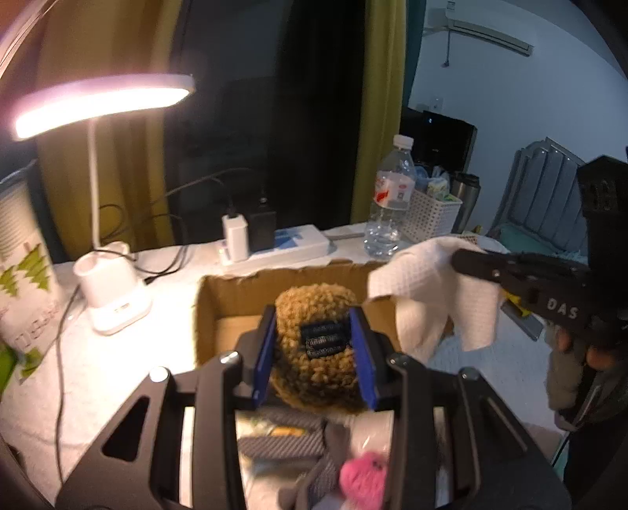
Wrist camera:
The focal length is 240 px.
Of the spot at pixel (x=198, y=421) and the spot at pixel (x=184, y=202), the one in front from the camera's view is the spot at pixel (x=198, y=421).
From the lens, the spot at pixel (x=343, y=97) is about 83.9 centimetres away.
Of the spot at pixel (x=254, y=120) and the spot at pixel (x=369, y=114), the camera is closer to the spot at pixel (x=254, y=120).
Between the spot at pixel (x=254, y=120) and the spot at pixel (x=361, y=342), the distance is 76.7 centimetres.
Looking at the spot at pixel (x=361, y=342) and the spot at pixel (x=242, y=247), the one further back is the spot at pixel (x=242, y=247).
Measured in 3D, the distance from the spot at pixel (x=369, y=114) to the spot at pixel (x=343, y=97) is 13.6 centimetres.
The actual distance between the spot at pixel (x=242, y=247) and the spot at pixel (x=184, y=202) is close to 45.6 centimetres.
